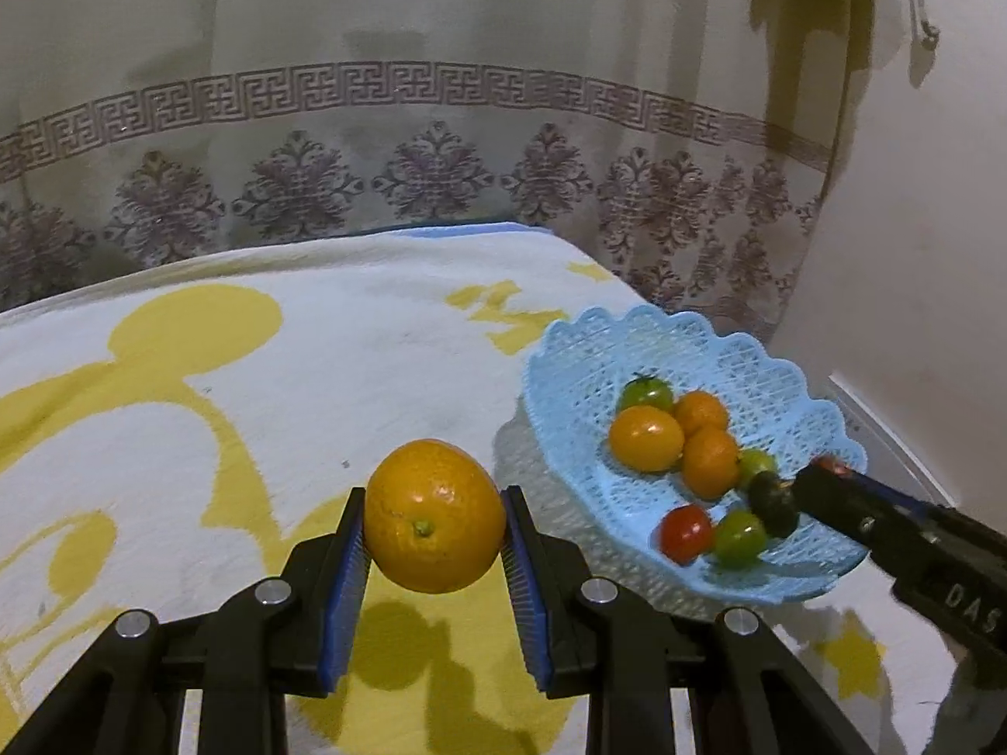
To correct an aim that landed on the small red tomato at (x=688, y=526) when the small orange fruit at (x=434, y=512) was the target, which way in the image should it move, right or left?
Left.
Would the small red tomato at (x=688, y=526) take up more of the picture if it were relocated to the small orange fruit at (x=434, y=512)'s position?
Yes.
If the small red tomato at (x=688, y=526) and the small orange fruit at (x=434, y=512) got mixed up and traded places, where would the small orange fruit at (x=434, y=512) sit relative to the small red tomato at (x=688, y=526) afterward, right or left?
Right.
